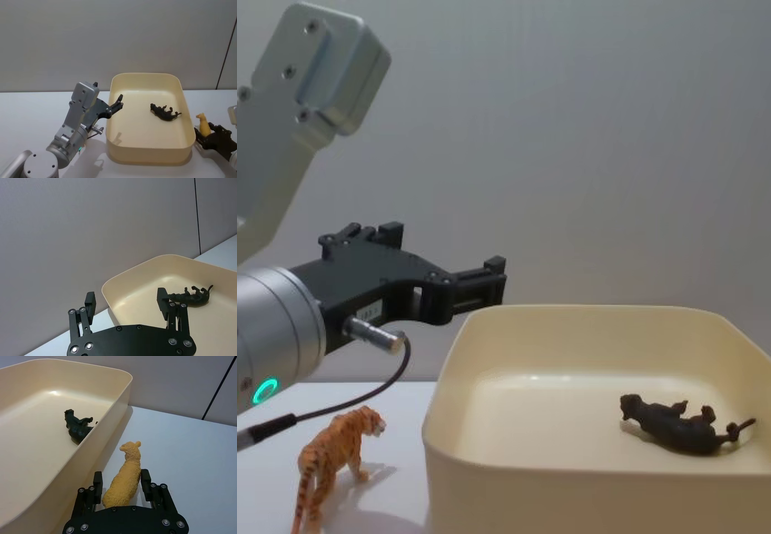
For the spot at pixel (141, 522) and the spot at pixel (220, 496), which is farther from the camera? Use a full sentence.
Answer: Between the spot at pixel (220, 496) and the spot at pixel (141, 522), the one that lies farther from the camera is the spot at pixel (220, 496).
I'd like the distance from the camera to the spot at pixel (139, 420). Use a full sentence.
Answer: The spot at pixel (139, 420) lies at roughly 31.5 centimetres from the camera.
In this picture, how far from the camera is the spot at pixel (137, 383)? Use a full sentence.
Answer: In this image, the depth of the spot at pixel (137, 383) is roughly 32.8 centimetres.
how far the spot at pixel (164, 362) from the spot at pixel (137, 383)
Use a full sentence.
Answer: The estimated distance from the spot at pixel (137, 383) to the spot at pixel (164, 362) is 6.8 centimetres.
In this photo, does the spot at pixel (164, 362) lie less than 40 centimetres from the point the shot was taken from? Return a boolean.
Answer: true
